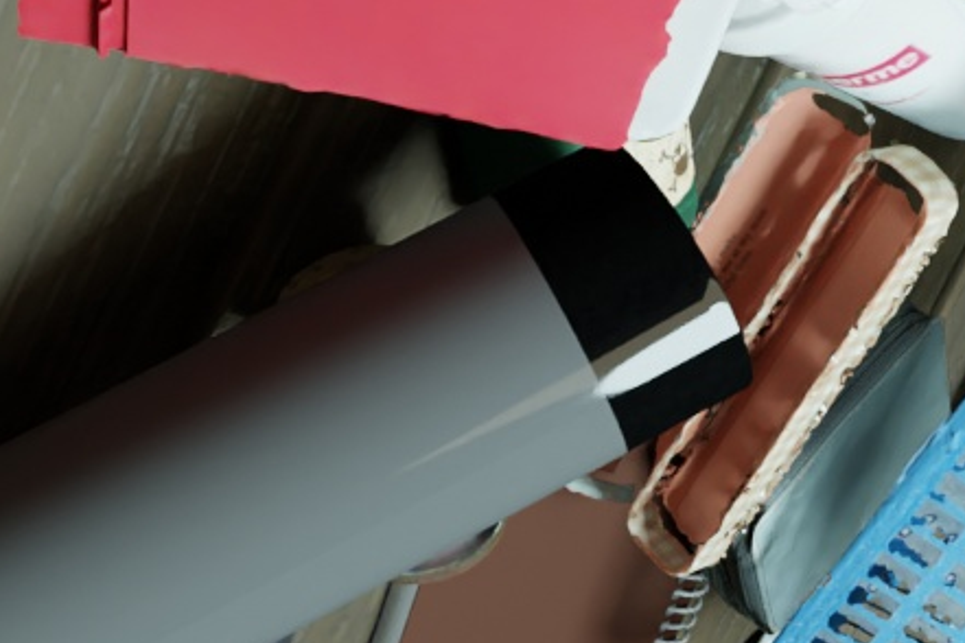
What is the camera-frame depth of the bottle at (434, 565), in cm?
64.9
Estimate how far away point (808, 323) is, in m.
0.668
